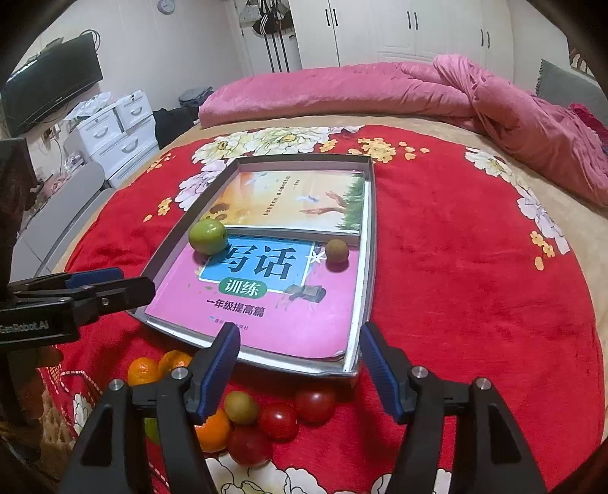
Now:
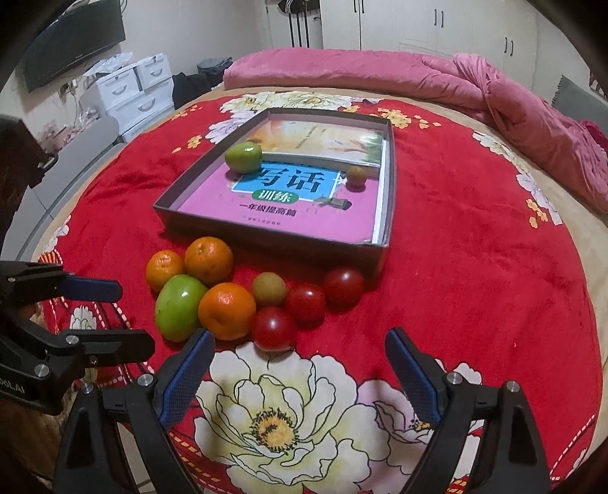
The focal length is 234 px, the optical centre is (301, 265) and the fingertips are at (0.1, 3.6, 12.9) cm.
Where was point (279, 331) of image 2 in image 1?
[252, 452]
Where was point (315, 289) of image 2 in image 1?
[285, 411]
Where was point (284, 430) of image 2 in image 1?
out of view
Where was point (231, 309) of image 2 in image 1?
[205, 435]
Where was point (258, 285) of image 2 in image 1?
[229, 409]
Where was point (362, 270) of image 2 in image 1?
[335, 385]
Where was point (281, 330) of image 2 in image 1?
[254, 450]
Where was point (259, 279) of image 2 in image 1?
[229, 403]
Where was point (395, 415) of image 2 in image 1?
out of view
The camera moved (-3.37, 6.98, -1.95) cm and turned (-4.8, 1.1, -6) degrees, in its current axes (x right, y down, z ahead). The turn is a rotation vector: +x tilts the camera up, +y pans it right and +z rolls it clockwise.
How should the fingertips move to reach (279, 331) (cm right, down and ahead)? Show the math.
Same point in image 1: (252, 452)
Lens distortion: too large to triangulate
Depth by eye ≈ 14.5 cm
Right of the camera = (x - centre x) * depth / focal length = (279 - 301) * 14.5 / 234 = -1.4 cm
Down from the camera = (y - centre y) * depth / focal length = (331 - 265) * 14.5 / 234 = 4.1 cm
From the fingertips = (right, down, depth) - fingertips = (-1.4, 4.1, 14.5) - (0.1, 3.6, 12.9) = (-1.5, 0.5, 1.6) cm
Between the fingers? maybe
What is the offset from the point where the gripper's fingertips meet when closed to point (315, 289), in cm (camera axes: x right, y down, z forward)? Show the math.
Same point in image 1: (285, 411)
Lens distortion: too large to triangulate
Depth by eye ≈ 16.2 cm
Right of the camera = (x - centre x) * depth / focal length = (315 - 301) * 16.2 / 234 = 1.0 cm
Down from the camera = (y - centre y) * depth / focal length = (289 - 265) * 16.2 / 234 = 1.7 cm
From the fingertips = (right, down, depth) - fingertips = (1.0, 1.7, 16.2) - (0.1, 3.6, 12.9) = (0.9, -1.9, 3.3) cm
Between the fingers? no
